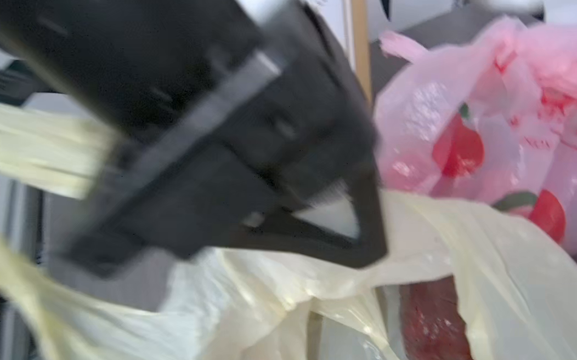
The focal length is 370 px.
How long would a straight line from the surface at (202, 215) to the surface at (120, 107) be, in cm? 3.1 cm.
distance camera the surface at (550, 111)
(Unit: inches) 9.4 in.
